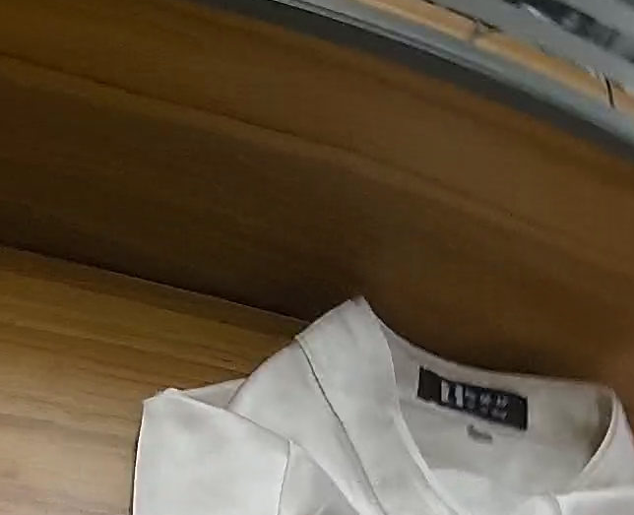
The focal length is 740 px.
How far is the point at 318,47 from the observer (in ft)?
0.760

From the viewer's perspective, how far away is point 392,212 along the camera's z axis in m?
0.275

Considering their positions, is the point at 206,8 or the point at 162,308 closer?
the point at 206,8

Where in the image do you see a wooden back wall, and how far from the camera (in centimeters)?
[150,134], 25.7 centimeters

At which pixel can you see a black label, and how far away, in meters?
[474, 403], 0.304 meters

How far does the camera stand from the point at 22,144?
0.851 ft

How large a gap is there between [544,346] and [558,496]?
0.232 ft

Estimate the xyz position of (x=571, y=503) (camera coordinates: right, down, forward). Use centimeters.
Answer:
(10.5, 9.8, 27.6)

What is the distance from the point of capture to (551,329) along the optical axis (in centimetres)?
31.0

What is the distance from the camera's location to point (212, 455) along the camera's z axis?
221mm

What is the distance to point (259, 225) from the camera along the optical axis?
282 millimetres

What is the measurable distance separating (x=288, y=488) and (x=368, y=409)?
0.152 feet

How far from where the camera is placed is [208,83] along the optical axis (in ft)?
0.793

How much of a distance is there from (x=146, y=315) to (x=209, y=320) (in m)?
0.026

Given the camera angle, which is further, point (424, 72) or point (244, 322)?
point (244, 322)

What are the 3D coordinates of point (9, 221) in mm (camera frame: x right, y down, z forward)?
(-125, -19, 281)

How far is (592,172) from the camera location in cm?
25.8

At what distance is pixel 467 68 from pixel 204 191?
0.346ft
